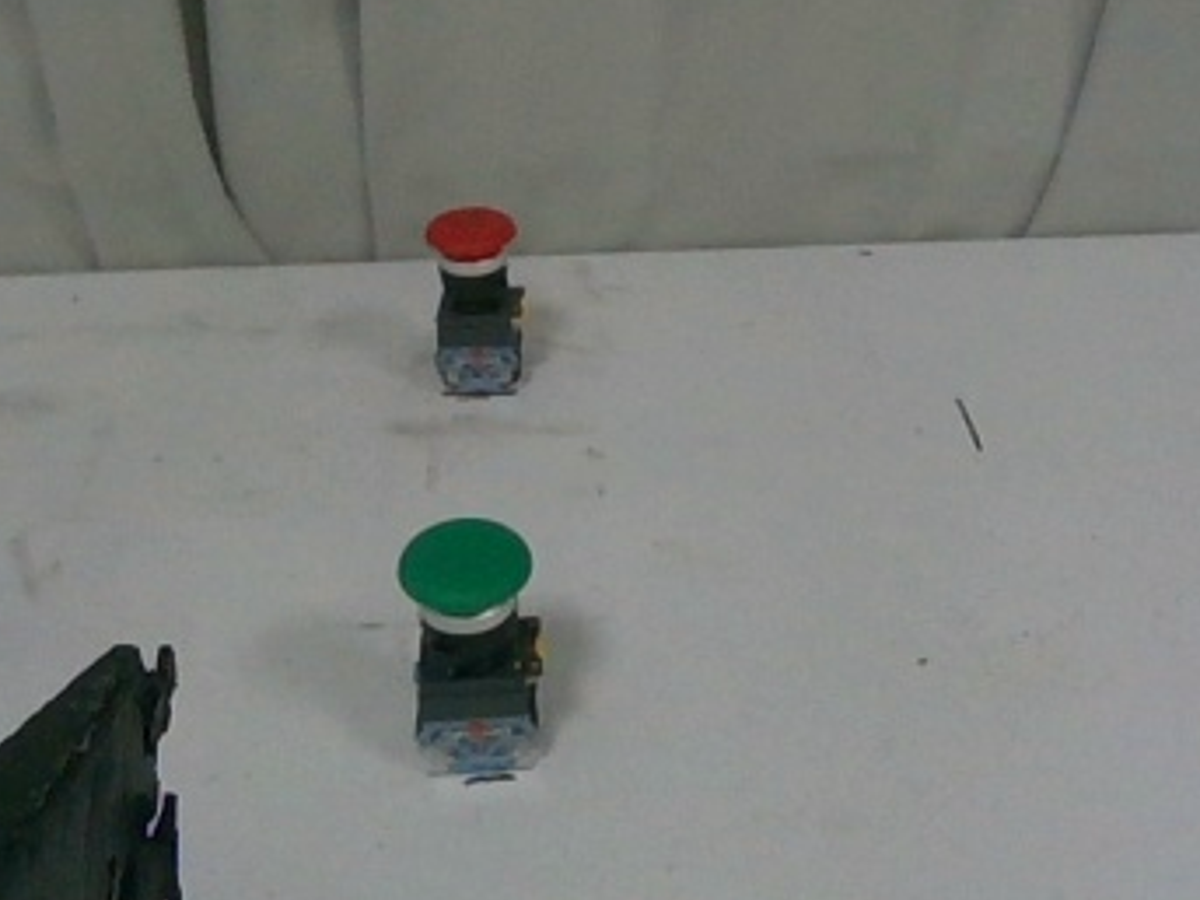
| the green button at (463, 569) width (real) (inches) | 1.4 |
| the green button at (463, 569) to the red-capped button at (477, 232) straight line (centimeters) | 21.2 |
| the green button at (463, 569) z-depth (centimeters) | 39.4 |
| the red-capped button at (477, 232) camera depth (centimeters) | 57.7 |
